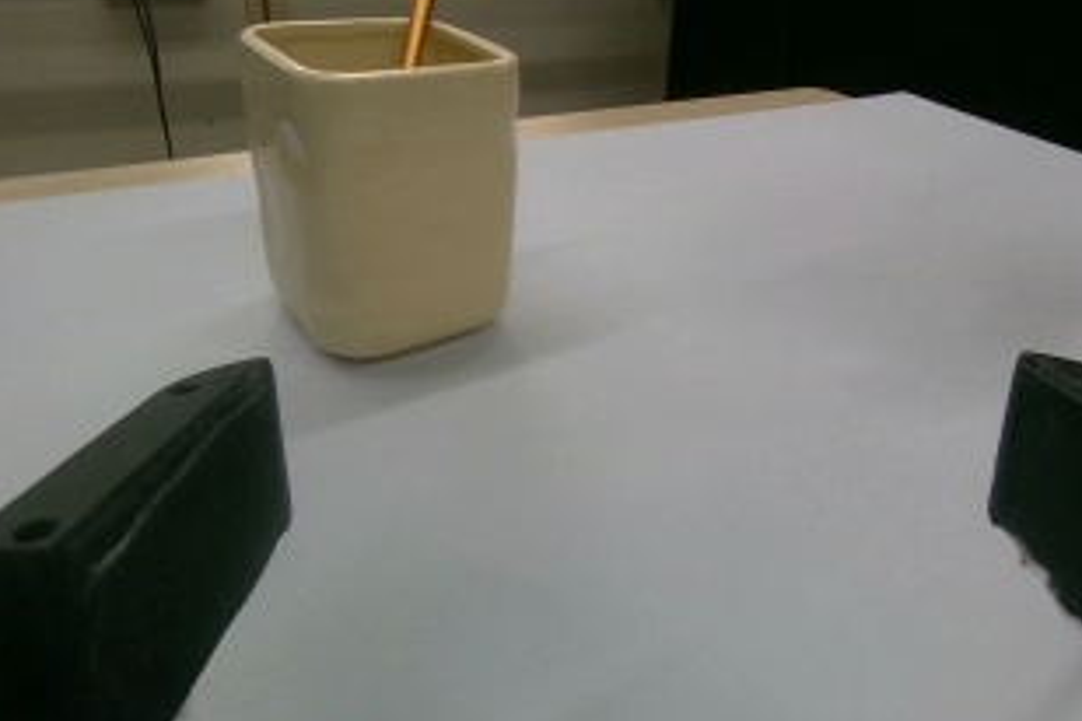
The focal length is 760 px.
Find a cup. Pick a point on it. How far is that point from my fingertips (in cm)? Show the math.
Where the fingertips would meet: at (629, 385), depth: about 11.4 cm
Cup: at (383, 180), depth: about 25.2 cm
Ahead = object depth - fingertip depth = 25.2 - 11.4 = 13.8 cm
Right of the fingertips: about -7.0 cm
Down from the fingertips: about -5.9 cm
Straight-line distance = sqrt(ahead^2 + right^2 + down^2) = sqrt(13.8^2 + (-7.0)^2 + (-5.9)^2) = 16.6 cm
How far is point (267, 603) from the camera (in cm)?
20.1
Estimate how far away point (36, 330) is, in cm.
29.7
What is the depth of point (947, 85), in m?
1.221
